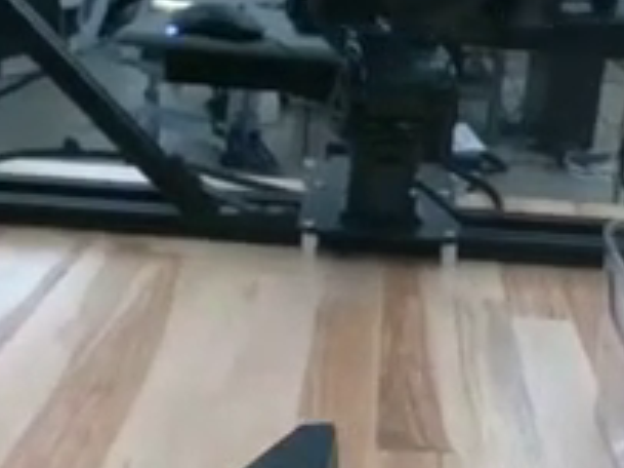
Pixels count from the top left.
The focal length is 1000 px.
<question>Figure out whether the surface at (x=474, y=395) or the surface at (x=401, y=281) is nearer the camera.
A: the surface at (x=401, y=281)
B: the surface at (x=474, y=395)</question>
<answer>B</answer>
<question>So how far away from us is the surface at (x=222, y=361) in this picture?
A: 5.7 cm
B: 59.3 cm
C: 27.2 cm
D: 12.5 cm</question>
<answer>B</answer>
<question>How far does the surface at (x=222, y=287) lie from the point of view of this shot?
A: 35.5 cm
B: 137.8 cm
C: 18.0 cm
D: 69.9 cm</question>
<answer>D</answer>
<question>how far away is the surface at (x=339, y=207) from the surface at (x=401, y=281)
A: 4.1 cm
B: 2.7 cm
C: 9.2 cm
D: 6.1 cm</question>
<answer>C</answer>
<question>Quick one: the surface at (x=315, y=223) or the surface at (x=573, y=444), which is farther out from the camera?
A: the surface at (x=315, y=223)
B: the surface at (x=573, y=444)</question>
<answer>A</answer>
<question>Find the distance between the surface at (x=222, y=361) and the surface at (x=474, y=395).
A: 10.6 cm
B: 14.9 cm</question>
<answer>B</answer>
